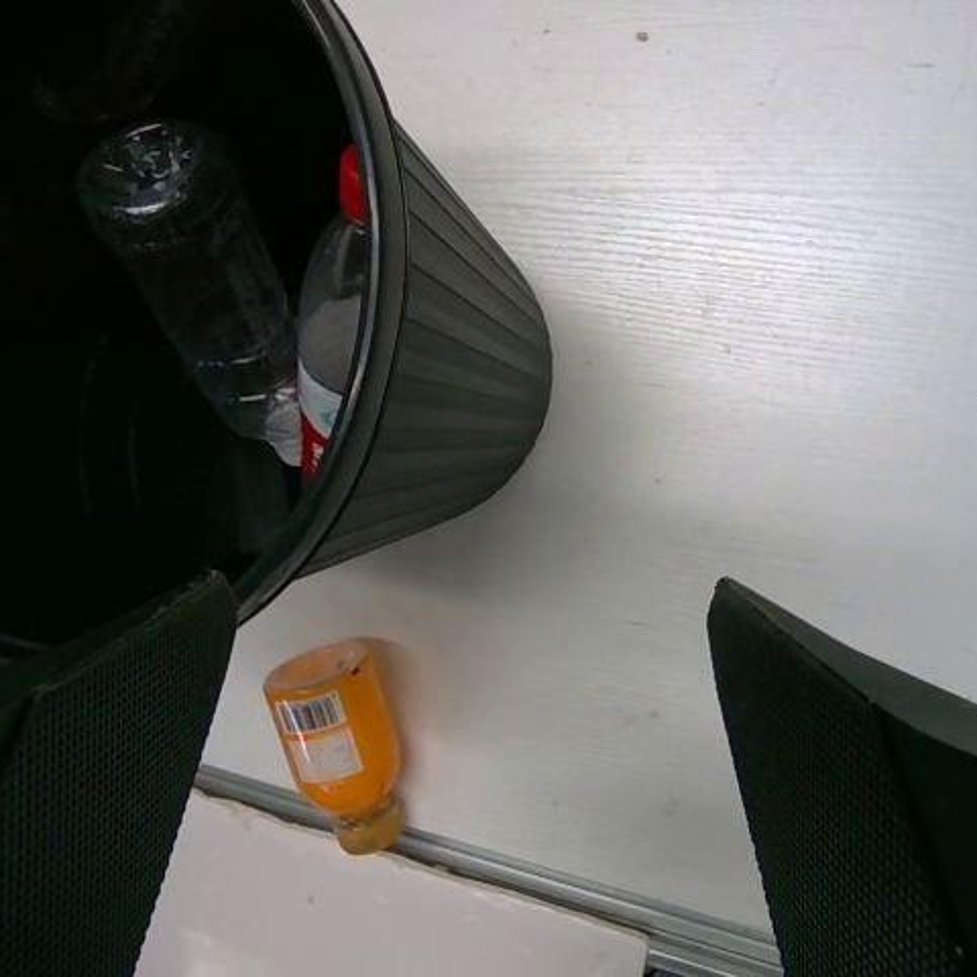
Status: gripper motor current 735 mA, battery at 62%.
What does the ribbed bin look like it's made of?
It looks like it is made of plastic.
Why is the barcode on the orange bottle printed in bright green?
The barcode isn't green; it has black bars on a white background.
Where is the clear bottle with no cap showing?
It is inside the dark bin, next to another bottle.
Fingertips: closer than 58cm to the metal strip located at 524,886? Yes or no?
yes
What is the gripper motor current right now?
735 mA
